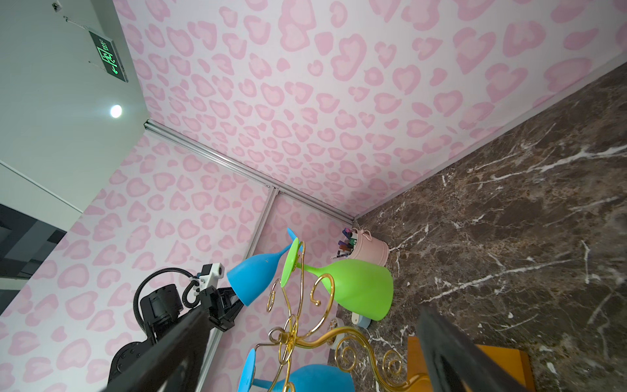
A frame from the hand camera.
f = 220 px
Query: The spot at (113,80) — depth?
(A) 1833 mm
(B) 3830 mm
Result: A
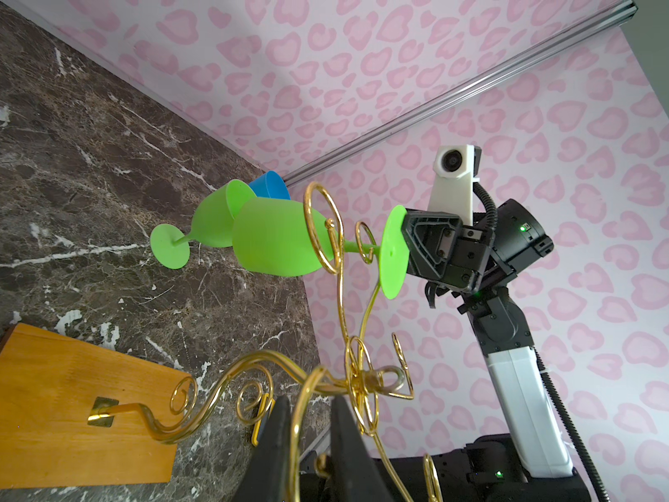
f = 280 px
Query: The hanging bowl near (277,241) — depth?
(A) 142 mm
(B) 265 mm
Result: B
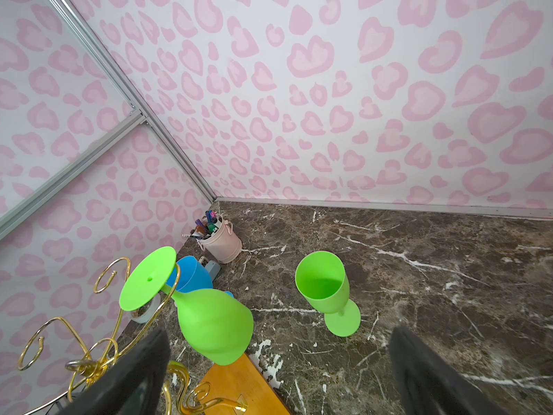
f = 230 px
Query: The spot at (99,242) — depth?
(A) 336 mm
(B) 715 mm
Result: B
